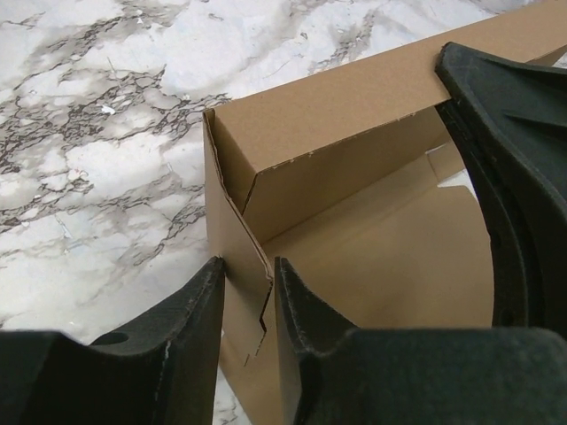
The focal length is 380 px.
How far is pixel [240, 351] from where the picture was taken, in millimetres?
197 mm.
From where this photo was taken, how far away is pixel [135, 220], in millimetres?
That's 231 mm.
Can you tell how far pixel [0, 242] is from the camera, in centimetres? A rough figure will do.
20 cm from the camera.
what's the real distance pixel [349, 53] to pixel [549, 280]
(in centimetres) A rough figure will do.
Approximately 27 cm.
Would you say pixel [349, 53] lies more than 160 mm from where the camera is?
yes
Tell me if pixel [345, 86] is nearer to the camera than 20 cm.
yes
